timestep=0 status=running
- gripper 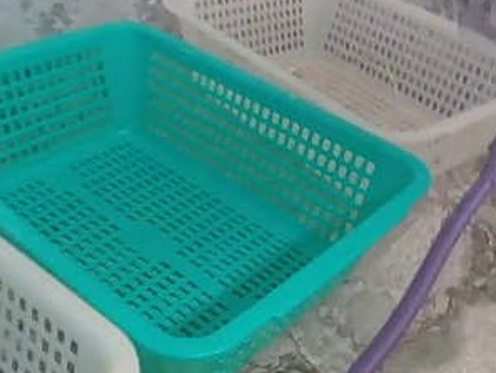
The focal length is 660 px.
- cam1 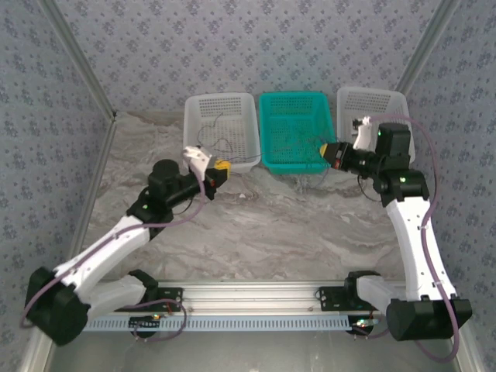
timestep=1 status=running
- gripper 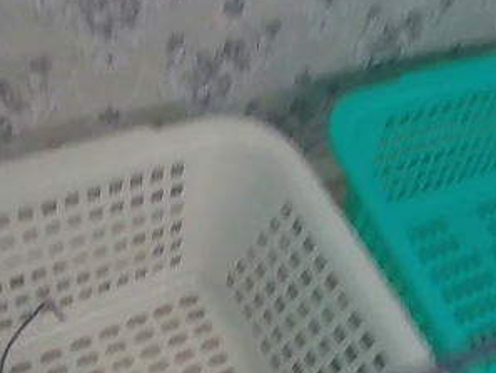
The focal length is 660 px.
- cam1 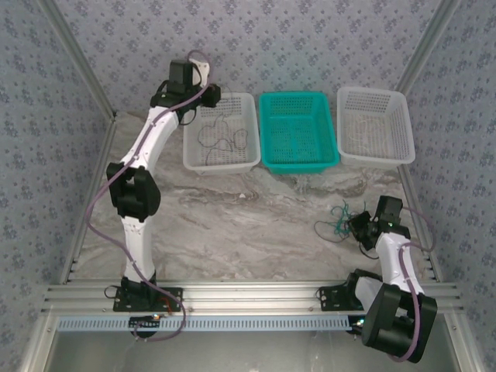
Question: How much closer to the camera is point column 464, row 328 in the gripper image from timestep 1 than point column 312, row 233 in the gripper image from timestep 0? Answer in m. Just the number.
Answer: 0.144

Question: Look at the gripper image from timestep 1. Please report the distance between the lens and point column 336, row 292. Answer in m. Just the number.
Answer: 0.299

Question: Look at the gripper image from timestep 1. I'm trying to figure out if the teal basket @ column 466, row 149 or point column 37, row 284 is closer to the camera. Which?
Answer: point column 37, row 284

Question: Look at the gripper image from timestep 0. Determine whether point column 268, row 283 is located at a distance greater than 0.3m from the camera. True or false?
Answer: true

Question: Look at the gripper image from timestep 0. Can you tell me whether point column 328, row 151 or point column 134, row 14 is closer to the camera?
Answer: point column 328, row 151

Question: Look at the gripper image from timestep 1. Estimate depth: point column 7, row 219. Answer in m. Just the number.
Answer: 0.291

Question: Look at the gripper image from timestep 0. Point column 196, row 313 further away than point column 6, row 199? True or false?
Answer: false

